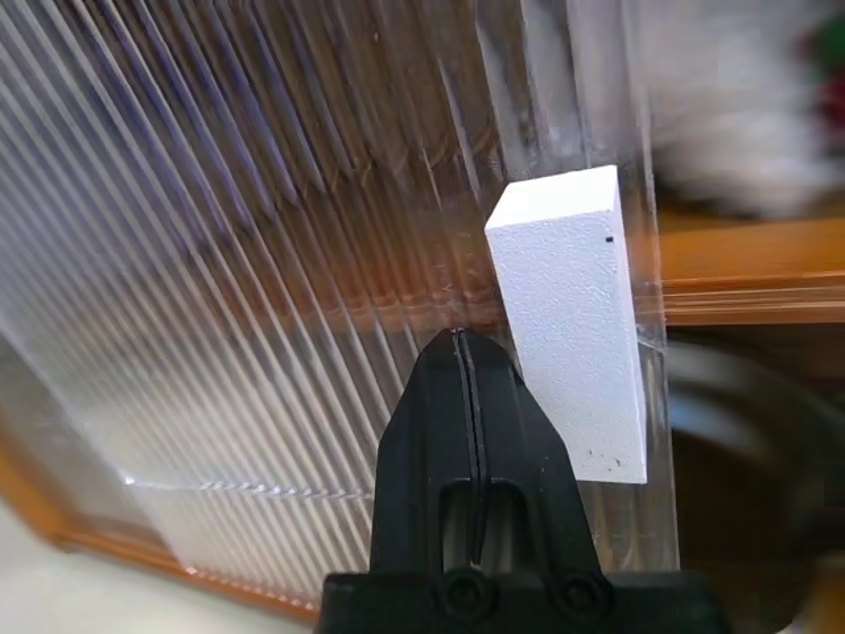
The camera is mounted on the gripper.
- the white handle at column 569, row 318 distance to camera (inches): 3.2
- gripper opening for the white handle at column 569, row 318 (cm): 1.9
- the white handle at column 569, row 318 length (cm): 5.5
